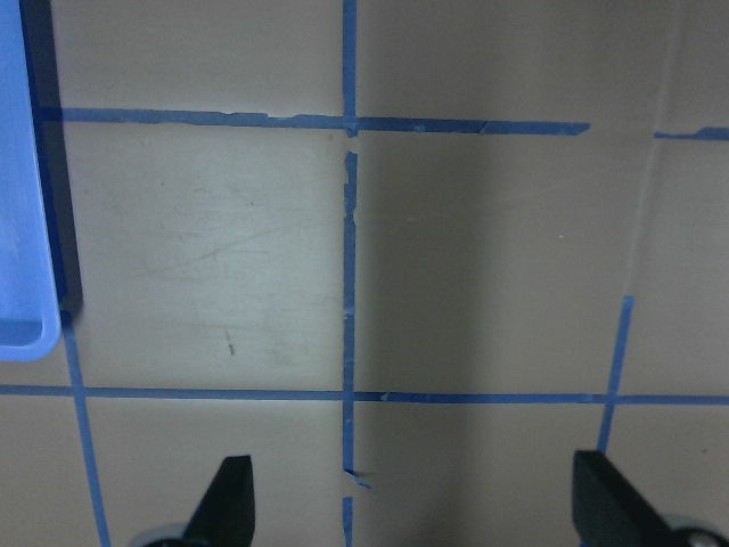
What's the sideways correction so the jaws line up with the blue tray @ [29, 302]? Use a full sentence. The off-center distance of the blue tray from the gripper centerline is 29.9 cm left.
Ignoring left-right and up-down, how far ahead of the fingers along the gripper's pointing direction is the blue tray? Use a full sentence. The forward offset of the blue tray from the gripper's fingertips along the approach axis is 28.3 cm.
